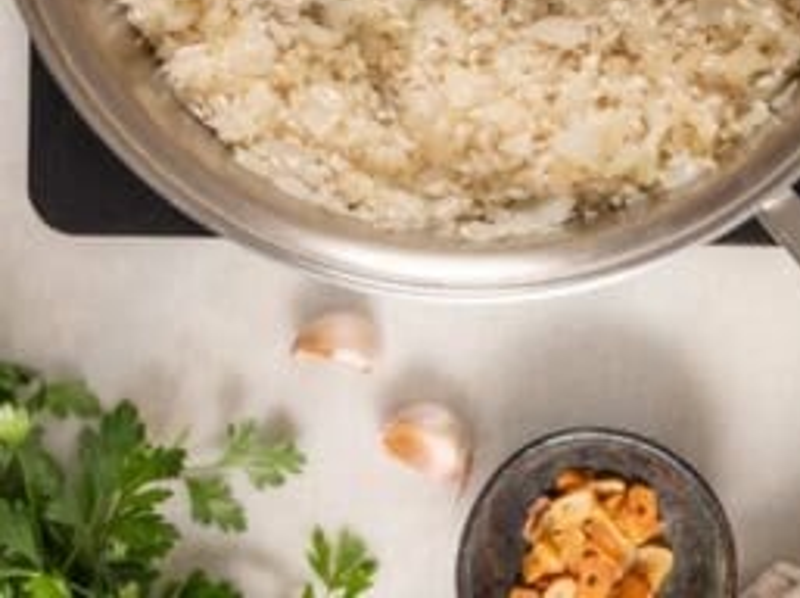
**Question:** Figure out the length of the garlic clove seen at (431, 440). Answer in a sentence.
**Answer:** Taking its longest dimension, the garlic clove seen at (431, 440) measures about 3.1 cm.

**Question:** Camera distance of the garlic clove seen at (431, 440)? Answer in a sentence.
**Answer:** From the lens, the garlic clove seen at (431, 440) is about 111.4 cm away.

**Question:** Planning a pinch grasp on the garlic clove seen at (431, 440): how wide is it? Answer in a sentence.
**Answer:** The real width of the garlic clove seen at (431, 440) is roughly 2.2 cm.

